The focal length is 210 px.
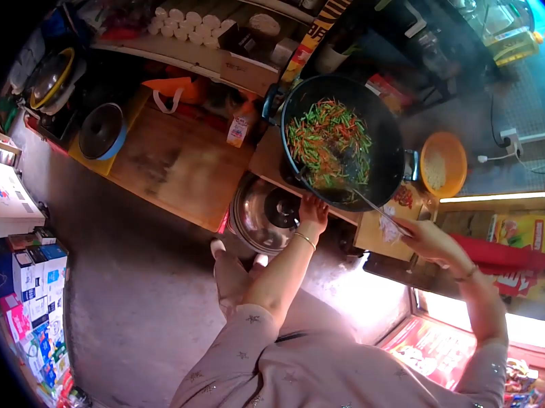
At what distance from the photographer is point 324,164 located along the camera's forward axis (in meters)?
0.572

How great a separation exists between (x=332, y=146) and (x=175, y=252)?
44.22 inches

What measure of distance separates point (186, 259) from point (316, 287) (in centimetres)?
93.6

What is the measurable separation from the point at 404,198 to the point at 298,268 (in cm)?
61.0

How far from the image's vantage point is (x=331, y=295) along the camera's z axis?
1454mm

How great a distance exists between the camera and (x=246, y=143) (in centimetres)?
81.7

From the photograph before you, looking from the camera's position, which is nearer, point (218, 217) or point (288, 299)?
point (288, 299)

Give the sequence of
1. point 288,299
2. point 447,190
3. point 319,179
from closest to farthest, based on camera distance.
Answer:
point 288,299 < point 319,179 < point 447,190

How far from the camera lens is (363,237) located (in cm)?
76.9

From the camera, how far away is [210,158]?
0.782 m

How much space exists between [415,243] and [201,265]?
3.996ft

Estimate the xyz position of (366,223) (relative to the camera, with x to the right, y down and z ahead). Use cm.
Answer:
(36.3, 7.6, 75.3)

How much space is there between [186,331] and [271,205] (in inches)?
46.58

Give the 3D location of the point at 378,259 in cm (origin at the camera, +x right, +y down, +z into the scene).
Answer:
(75.9, 40.1, 134.6)

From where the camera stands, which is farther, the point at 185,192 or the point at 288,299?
the point at 185,192

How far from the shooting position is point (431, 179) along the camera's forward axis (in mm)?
732

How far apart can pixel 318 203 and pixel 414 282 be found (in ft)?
2.735

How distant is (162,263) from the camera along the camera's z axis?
3.958 ft

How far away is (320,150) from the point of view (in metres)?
0.573

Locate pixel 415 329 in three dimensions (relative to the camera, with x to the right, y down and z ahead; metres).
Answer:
(1.325, 1.207, 1.385)

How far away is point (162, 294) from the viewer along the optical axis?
119.7 cm

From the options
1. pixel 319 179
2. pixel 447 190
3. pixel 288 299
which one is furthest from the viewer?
pixel 447 190
